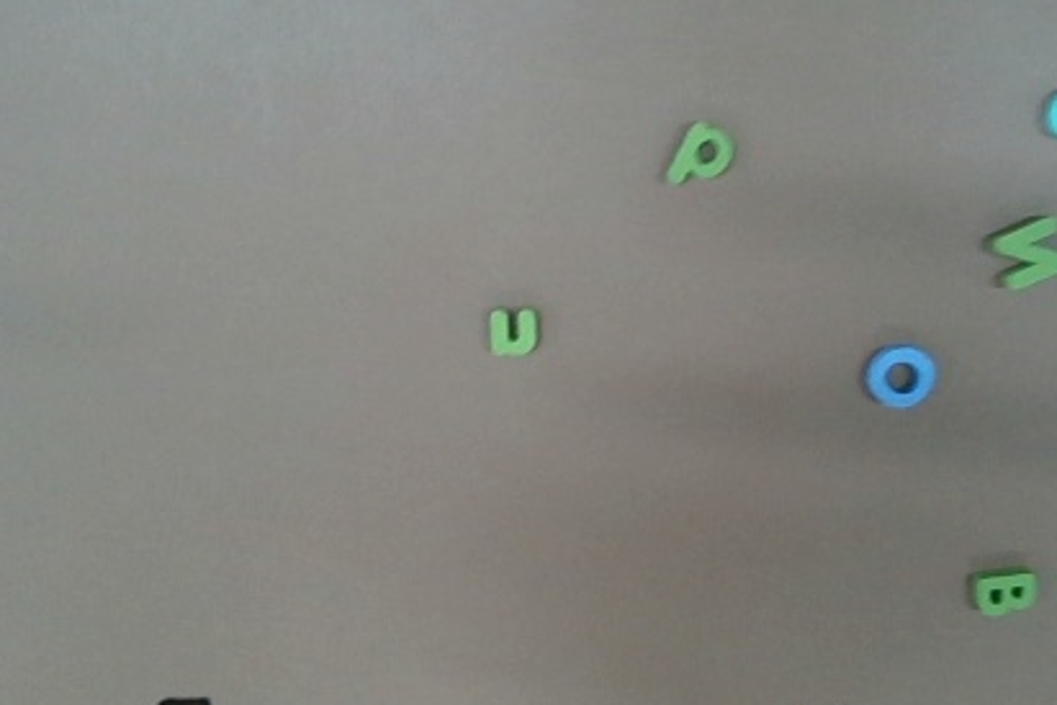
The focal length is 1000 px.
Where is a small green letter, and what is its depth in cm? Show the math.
Pixel: (1006, 593)
Edges: (973, 593), (1037, 593)
Size in pixels = 1037 - 973 = 64 px
Actual size: about 3.6 cm
Depth = focal length * actual size / size in pixels = 1000 * 3.6 / 64 = 56.2 cm
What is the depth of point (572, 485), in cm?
55.2
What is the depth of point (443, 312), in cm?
52.7
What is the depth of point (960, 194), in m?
0.502
